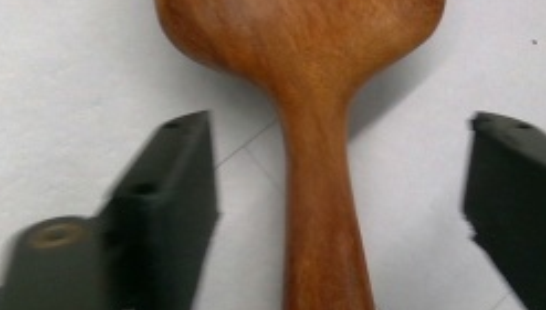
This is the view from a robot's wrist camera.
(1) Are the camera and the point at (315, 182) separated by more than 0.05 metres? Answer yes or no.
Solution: yes
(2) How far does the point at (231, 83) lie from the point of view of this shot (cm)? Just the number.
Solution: 16.3
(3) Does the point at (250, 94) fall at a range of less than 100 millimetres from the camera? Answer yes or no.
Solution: no
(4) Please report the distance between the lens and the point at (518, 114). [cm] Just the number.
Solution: 16.2
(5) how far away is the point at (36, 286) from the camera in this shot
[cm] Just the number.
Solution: 6.6
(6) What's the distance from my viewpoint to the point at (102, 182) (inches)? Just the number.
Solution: 6.1
